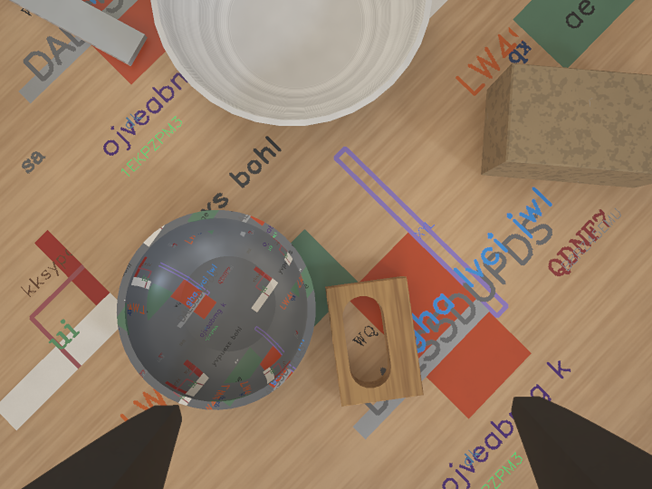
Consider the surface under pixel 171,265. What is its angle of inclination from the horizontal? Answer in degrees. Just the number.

39

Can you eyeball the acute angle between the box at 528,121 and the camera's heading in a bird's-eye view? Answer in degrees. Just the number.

90

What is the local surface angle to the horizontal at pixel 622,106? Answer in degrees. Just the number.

0

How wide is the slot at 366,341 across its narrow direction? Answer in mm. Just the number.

22

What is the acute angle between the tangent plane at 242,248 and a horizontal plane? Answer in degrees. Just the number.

32

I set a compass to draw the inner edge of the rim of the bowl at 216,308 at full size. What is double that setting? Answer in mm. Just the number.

90

